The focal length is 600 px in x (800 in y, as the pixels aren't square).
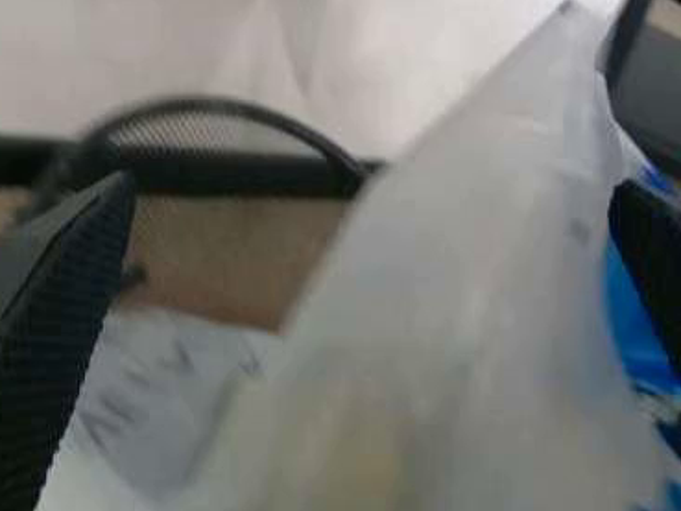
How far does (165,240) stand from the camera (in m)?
0.64

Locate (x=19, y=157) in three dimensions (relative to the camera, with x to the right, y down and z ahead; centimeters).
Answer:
(-32.0, -7.3, 58.1)

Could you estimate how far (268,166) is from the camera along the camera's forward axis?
70.4 cm

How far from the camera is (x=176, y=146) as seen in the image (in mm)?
645

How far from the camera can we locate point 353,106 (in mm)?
700

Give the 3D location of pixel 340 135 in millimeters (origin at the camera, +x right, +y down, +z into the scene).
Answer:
(0, -108, 716)

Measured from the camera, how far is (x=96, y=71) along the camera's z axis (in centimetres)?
56.0

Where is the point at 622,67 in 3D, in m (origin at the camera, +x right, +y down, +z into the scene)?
(0.544, -0.272, 1.149)

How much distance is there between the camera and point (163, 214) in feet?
2.15

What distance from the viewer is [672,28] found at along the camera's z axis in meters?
1.73

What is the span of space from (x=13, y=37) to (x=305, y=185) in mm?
345

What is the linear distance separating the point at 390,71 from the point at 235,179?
0.20 metres

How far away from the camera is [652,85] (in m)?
1.19

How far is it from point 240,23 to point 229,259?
0.20m

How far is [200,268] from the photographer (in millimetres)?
640

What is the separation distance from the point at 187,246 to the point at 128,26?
18.7 cm

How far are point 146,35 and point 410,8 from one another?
28.1 centimetres

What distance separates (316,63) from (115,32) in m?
0.21
